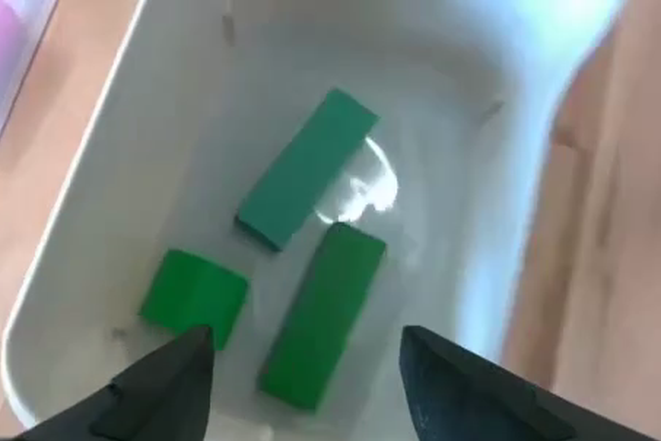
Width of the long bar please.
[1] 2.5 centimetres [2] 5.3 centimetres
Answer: [1] 2.5 centimetres
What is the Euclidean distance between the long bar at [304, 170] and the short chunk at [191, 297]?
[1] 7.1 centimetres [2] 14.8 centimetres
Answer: [1] 7.1 centimetres
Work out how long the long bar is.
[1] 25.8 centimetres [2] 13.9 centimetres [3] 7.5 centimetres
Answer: [3] 7.5 centimetres
